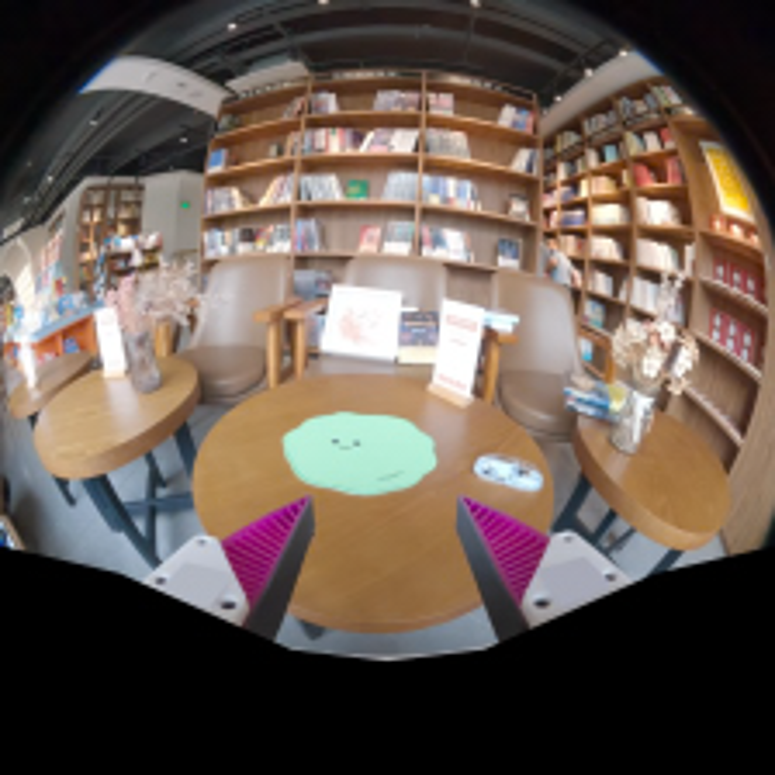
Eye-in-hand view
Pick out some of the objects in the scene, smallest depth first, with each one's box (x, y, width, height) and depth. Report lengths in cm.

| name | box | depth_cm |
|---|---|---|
| round wooden side table | [194, 374, 360, 259] | 30.5 |
| green placemat | [284, 412, 152, 83] | 48.8 |
| glass vase | [125, 329, 38, 65] | 54.7 |
| white sign stand | [429, 301, 55, 107] | 68.0 |
| brown leather chair | [491, 273, 94, 170] | 109.7 |
| brown leather chair | [287, 256, 159, 125] | 125.2 |
| brown leather chair | [180, 256, 118, 149] | 125.9 |
| stack of books | [426, 128, 45, 31] | 151.8 |
| stack of books | [422, 173, 59, 38] | 174.3 |
| stack of books | [301, 173, 42, 28] | 174.3 |
| stack of books | [381, 173, 38, 28] | 174.4 |
| stack of books | [422, 225, 52, 38] | 191.4 |
| stack of books | [294, 218, 31, 35] | 197.2 |

